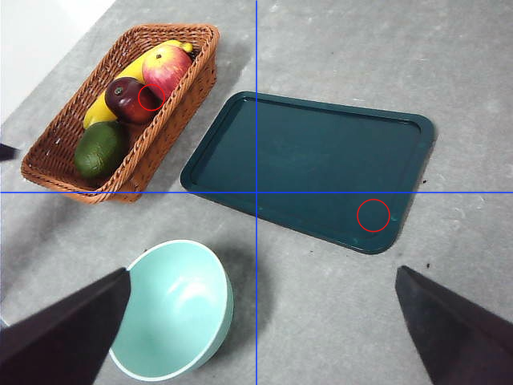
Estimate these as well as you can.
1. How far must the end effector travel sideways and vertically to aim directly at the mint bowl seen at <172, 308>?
left 92 mm and down 172 mm
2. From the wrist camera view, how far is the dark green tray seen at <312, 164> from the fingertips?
290 mm
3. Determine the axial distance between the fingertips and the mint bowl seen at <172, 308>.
196 mm
